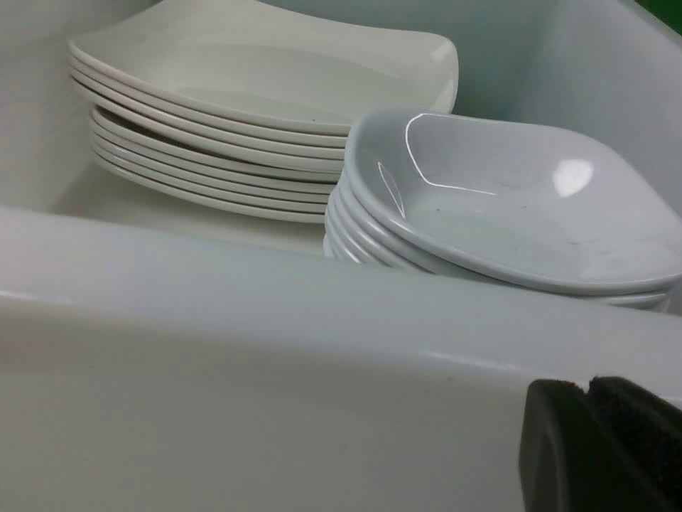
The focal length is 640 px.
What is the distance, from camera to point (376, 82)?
1.553 ft

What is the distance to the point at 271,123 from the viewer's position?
36.6 cm

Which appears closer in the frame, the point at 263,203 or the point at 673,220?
the point at 673,220

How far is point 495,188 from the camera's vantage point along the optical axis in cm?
28.4

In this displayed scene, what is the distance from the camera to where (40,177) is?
0.382m

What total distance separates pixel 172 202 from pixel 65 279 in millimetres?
306

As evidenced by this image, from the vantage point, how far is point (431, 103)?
1.484 ft

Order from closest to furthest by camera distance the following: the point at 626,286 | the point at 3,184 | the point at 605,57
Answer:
the point at 626,286, the point at 3,184, the point at 605,57

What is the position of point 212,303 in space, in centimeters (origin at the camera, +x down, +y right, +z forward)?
(1.0, -2.6, 12.9)

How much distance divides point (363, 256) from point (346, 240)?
0.033 feet

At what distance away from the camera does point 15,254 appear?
131 millimetres

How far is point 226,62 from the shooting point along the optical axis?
452 millimetres

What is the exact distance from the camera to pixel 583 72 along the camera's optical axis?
19.53 inches

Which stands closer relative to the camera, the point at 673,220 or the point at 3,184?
the point at 673,220

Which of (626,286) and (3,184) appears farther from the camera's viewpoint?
(3,184)

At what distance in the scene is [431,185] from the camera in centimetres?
27.8

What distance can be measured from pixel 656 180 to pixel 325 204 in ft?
0.622

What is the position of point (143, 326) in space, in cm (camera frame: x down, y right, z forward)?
(1.4, -3.9, 12.6)

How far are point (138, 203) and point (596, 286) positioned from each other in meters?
0.311

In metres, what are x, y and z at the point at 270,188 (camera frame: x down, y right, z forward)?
(-0.041, -0.044, 0.395)

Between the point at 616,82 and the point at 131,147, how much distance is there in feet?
1.056

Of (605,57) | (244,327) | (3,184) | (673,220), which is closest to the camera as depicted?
(244,327)

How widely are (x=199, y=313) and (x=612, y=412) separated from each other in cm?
7.6
